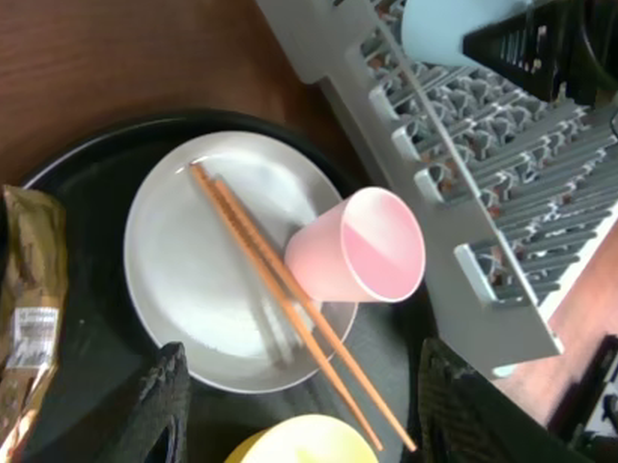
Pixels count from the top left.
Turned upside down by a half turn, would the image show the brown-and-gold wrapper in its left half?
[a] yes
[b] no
[b]
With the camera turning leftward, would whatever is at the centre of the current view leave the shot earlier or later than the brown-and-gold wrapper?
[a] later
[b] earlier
[b]
